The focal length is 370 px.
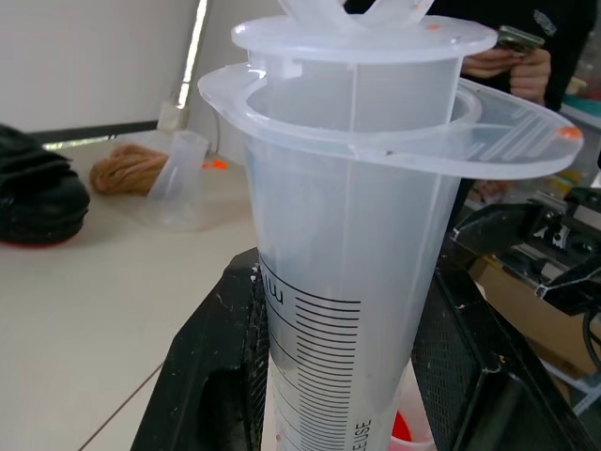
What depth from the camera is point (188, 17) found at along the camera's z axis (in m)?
0.873

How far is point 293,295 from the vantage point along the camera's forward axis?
0.069m

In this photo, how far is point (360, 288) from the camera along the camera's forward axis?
0.064 m

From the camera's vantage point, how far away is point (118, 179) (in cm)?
53.9

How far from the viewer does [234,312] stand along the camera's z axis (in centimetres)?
6.6

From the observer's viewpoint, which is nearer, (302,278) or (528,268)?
(302,278)

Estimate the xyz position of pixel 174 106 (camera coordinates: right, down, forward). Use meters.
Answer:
(-0.320, -0.308, 0.936)

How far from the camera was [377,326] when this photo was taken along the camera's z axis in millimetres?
69

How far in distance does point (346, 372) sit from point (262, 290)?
24mm

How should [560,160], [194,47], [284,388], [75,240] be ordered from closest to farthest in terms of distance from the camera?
[560,160]
[284,388]
[75,240]
[194,47]

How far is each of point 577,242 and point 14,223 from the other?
0.463 meters

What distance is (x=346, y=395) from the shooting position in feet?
0.264

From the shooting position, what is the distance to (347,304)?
66mm

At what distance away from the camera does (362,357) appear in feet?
0.242

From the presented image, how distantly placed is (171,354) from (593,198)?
8.87 inches

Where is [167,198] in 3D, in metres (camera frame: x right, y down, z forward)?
(-0.192, -0.042, 0.537)

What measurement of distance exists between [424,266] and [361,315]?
15mm

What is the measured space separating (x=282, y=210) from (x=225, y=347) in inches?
0.95

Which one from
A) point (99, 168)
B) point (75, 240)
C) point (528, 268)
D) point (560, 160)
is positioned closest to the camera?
point (560, 160)

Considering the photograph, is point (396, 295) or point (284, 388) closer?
point (396, 295)

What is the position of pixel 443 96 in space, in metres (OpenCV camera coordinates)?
(0.024, -0.022, 0.062)

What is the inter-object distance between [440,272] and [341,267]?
2.4 centimetres

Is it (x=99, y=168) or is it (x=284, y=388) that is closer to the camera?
(x=284, y=388)
